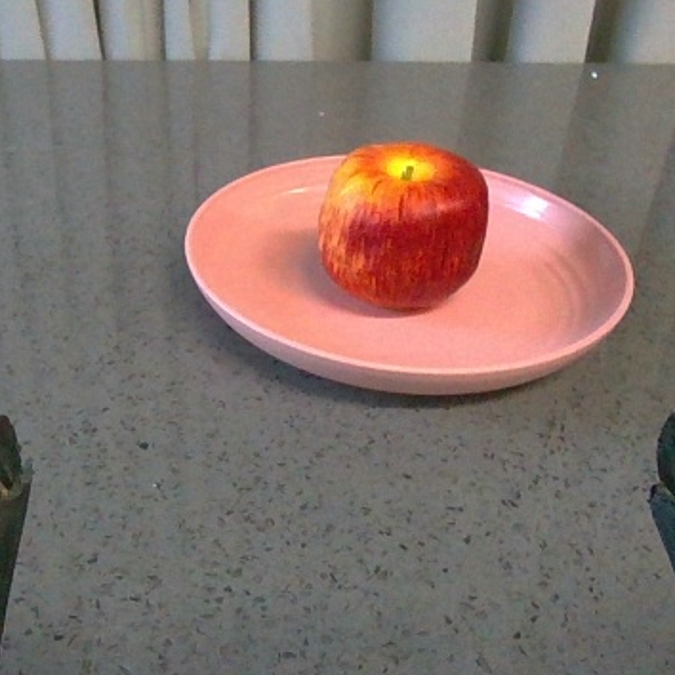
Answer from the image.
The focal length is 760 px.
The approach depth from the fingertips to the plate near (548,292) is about 0.21 meters.
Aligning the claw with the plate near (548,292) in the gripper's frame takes 0.12 meters right and 0.11 meters down.
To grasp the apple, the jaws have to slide right.
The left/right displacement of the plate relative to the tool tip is 0.12 meters right.
